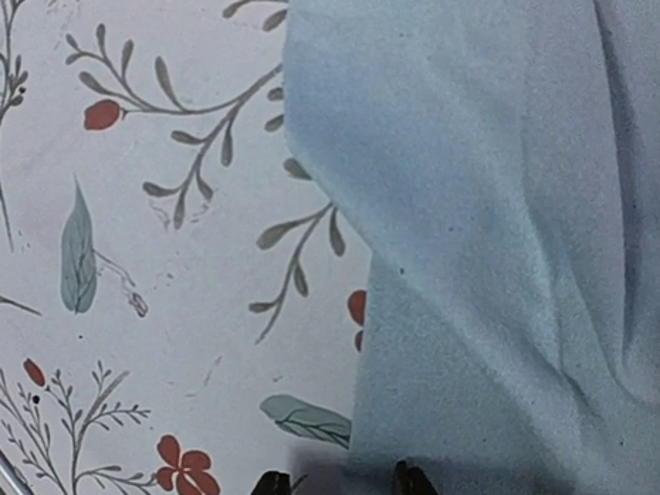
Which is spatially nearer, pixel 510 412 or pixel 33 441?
pixel 510 412

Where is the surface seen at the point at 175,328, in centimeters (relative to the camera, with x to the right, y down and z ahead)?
(-3.3, 1.8, 10.0)

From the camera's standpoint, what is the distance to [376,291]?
92mm

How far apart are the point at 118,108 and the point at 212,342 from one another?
56mm

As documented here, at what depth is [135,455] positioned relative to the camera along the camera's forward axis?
0.349ft

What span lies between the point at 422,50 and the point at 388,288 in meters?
0.05

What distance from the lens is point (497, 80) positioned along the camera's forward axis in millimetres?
83

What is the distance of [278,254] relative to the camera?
95mm

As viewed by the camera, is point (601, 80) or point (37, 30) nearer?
point (601, 80)

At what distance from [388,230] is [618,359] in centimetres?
5.4

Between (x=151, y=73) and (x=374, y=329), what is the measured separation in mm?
72

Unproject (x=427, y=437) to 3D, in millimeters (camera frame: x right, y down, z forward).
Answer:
(20, 39, 93)

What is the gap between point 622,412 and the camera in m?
0.09

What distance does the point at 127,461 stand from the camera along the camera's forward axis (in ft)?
0.35

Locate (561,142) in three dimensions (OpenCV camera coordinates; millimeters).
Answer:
(43, -19, 82)

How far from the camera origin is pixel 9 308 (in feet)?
0.36

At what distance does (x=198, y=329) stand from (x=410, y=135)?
2.31 inches

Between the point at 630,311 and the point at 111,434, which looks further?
the point at 111,434

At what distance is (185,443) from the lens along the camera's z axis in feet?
0.34

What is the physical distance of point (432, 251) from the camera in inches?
3.51

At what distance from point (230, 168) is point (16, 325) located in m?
0.07
